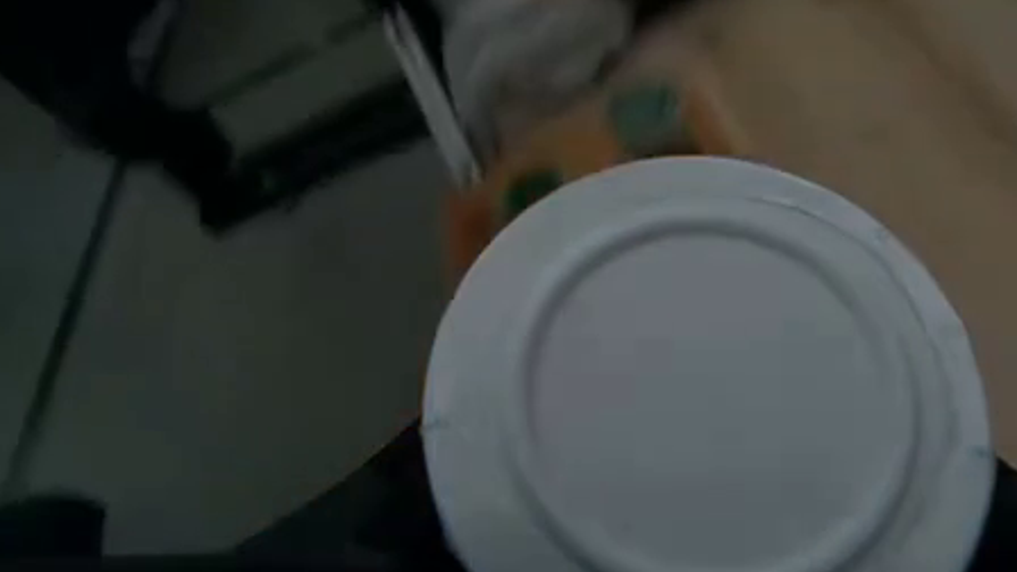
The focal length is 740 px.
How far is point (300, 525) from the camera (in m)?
0.062
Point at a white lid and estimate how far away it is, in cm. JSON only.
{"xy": [707, 450], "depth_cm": 5.8}
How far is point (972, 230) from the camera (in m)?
0.416
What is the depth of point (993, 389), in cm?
36.3
